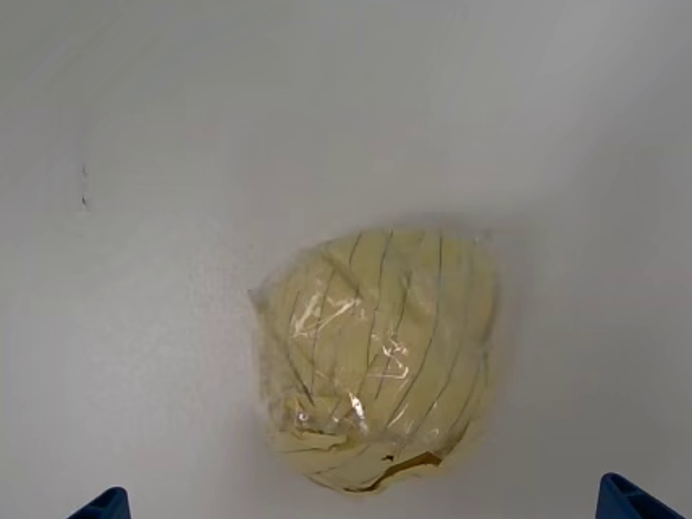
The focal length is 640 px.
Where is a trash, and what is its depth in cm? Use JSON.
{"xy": [382, 356], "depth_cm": 13.8}
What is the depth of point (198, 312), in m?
0.194
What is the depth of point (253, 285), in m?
0.194
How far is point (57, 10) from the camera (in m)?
0.188
